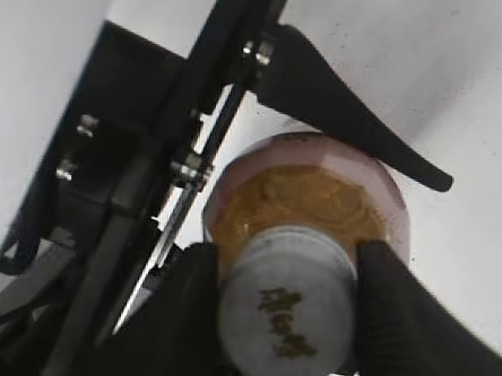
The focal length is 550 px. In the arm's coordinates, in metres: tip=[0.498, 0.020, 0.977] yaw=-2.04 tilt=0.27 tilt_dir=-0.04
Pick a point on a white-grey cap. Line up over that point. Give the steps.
White-grey cap: at (287, 308)
Spot straight below the gripper: (290, 284)
Error right in the picture ~ 0.000 m
Error up in the picture ~ 0.001 m
Picture right, in the arm's axes = (cos(yaw), sin(yaw)) = (cos(-2.04), sin(-2.04)) = (-0.452, -0.892)
Picture up, in the arm's axes = (-sin(yaw), cos(yaw)) = (0.892, -0.452)
Move = error right * picture right + error up * picture up = 0.000 * (-0.452, -0.892) + 0.001 * (0.892, -0.452) = (0.001, 0.000) m
Goal = tip + move = (0.498, 0.020) + (0.001, 0.000) = (0.499, 0.020) m
Distance to move = sqrt(0.001**2 + 0.000**2) = 0.001 m
Lined up already (within 0.02 m)? 0.001 < 0.02, so yes
